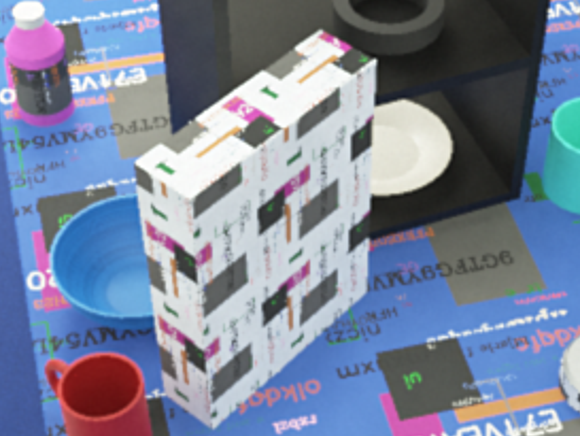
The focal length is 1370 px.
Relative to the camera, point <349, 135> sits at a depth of 3.7 ft.
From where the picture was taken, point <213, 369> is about 3.8 ft away.
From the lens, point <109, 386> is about 3.9 ft away.
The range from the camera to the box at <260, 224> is 3.6 ft.
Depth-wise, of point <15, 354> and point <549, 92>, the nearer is point <549, 92>.
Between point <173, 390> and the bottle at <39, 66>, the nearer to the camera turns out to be point <173, 390>.
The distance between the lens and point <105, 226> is 4.4 ft.
